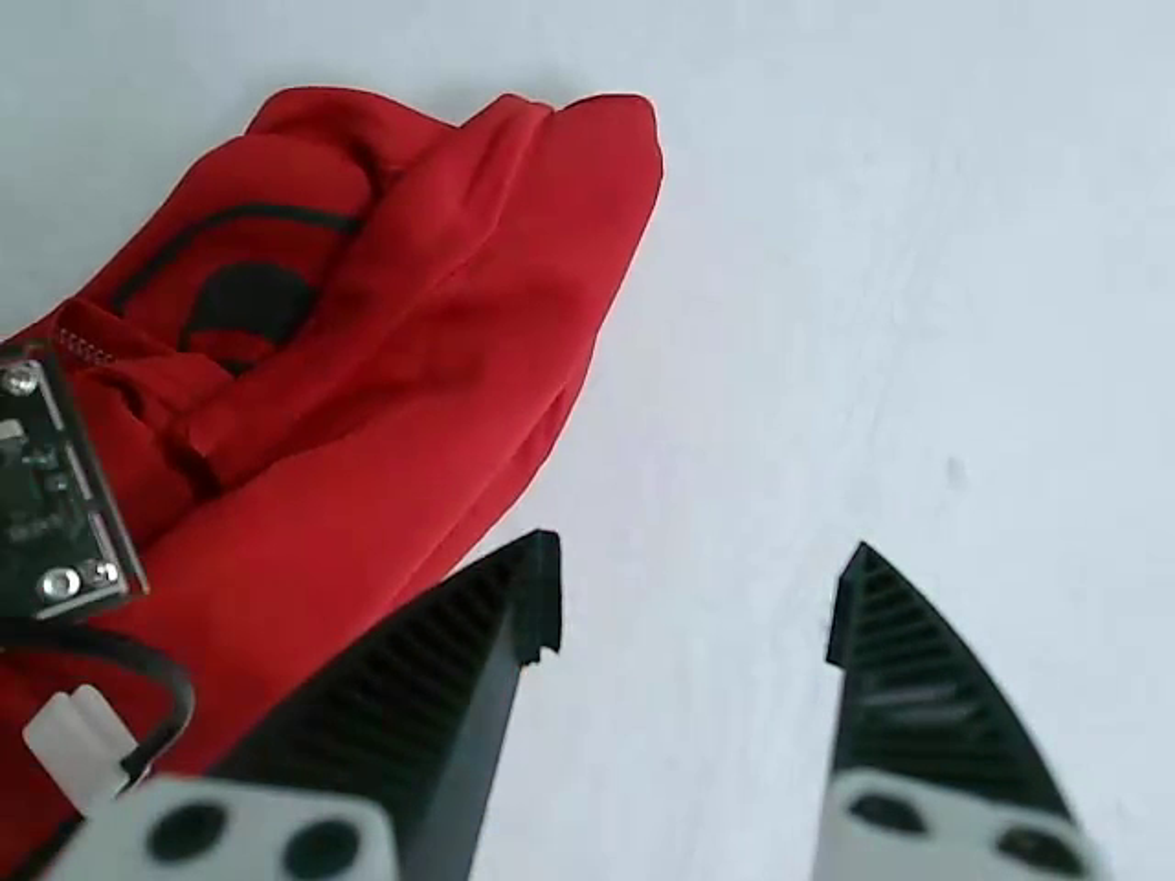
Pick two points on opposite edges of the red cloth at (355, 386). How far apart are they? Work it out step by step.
Physical span ≈ 12.9 cm
Edges: (171, 199), (490, 524)
Span in the image = sqrt((490 - 171)^2 + (524 - 199)^2) = 455 px
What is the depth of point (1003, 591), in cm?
27.9
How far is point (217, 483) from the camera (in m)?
0.212
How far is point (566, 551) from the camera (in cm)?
26.0
